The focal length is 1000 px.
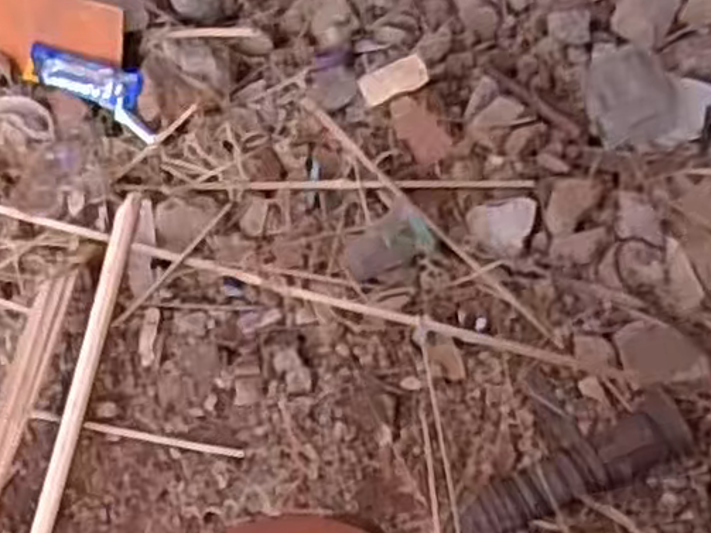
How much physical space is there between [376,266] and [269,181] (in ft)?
0.558

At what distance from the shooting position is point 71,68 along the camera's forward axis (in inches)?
46.11

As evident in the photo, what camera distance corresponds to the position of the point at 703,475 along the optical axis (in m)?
0.910

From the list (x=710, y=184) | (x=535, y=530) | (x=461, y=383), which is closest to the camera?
(x=535, y=530)

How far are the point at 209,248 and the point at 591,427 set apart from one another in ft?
1.420

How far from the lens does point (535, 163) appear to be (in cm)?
114.8

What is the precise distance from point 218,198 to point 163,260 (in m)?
0.095

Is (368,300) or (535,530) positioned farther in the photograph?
(368,300)

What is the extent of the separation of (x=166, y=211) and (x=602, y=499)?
1.741 ft

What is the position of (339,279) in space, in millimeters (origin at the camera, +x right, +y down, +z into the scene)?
(-17, 13, 1059)

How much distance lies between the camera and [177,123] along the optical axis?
1135 mm

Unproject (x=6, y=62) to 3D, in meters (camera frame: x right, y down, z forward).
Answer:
(-0.426, -0.249, 1.209)

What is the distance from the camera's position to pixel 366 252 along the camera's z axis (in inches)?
41.72

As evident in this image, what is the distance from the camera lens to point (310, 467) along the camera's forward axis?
3.071ft

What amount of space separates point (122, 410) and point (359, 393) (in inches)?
9.22

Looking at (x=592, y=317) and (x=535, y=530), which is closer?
(x=535, y=530)

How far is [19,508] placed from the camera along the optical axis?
35.95 inches

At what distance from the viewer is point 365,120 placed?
117.1 centimetres

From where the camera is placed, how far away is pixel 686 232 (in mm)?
1054

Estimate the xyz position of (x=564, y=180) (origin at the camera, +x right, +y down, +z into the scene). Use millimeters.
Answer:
(228, -94, 1107)

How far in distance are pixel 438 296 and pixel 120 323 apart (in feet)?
1.094

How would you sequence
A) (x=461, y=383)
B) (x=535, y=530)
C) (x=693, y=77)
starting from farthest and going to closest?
(x=693, y=77) → (x=461, y=383) → (x=535, y=530)

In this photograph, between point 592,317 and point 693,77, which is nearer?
point 592,317
